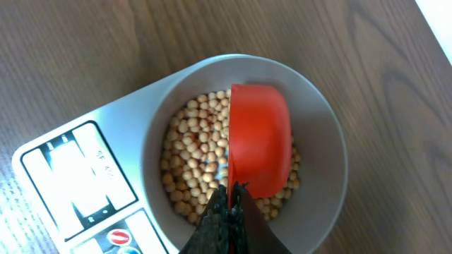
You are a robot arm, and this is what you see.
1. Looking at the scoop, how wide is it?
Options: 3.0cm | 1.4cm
3.0cm
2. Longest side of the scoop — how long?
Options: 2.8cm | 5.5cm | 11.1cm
5.5cm
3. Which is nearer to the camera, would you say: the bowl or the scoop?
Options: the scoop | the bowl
the scoop
